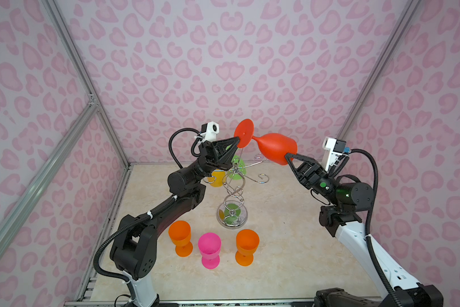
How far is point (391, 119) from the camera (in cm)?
83.5
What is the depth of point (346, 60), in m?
0.851
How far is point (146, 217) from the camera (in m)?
0.515
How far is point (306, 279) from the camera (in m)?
0.828
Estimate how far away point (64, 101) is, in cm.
78.2
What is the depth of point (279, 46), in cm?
82.0
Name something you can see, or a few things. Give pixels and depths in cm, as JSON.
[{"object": "pink wine glass", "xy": [210, 251], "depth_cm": 73.0}]
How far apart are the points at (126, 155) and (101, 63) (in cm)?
49.1
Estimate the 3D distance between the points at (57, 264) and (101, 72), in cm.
75.8
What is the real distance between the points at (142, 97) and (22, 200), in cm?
60.4
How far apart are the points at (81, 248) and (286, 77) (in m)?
1.129
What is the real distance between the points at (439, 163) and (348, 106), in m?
0.458
